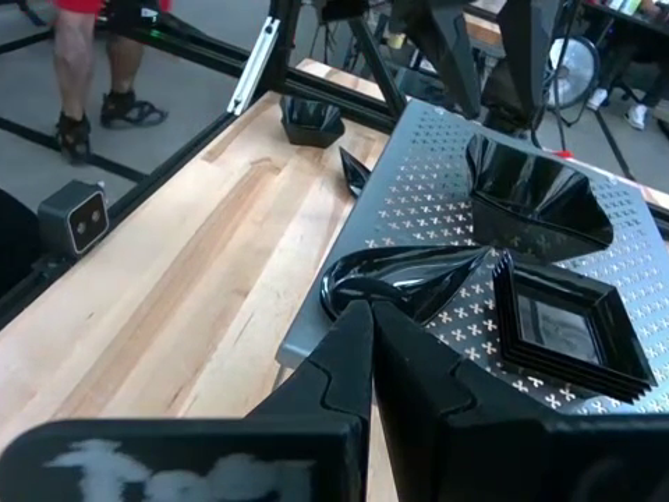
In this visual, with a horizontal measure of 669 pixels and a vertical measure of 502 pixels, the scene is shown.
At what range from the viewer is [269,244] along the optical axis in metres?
0.461

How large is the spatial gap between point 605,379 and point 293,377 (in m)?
0.177

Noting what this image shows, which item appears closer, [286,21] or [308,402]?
[308,402]

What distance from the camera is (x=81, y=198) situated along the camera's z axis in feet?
1.195

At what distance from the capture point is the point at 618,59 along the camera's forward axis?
3770 millimetres

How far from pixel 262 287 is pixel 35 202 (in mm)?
1568

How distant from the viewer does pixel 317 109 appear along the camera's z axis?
0.639 m

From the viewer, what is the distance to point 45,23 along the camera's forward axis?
8.724 ft

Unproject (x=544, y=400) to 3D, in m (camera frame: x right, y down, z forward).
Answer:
(0.095, 0.068, 0.204)

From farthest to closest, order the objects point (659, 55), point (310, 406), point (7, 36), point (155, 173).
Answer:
point (659, 55), point (7, 36), point (155, 173), point (310, 406)

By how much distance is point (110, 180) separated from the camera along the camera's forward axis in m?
1.793

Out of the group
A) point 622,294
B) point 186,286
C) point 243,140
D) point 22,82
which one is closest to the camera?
point 622,294

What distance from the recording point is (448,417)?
0.060m

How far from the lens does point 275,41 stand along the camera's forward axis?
0.664 metres

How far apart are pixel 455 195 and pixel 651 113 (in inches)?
196.68

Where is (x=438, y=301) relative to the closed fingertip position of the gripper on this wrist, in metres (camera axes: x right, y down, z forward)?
(0.039, 0.006, 0.109)

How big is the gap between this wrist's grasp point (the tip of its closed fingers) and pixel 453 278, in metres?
0.120

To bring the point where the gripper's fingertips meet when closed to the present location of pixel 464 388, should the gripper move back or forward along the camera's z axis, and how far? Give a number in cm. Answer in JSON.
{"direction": "back", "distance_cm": 4.3}

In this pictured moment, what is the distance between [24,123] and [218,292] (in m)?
2.040

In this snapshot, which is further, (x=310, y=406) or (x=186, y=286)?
(x=186, y=286)

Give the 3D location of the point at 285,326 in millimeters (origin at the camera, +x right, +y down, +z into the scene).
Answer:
(-42, 65, 390)

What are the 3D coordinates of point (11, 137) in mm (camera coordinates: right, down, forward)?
(-1314, -463, 1836)

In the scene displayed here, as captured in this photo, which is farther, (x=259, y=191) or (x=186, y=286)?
(x=259, y=191)

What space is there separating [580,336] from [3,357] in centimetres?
36.0

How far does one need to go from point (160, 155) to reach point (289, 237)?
1.734 m

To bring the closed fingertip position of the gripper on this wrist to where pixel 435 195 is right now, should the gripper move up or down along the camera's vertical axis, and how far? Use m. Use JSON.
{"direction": "up", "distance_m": 0.056}

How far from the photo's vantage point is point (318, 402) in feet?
0.203
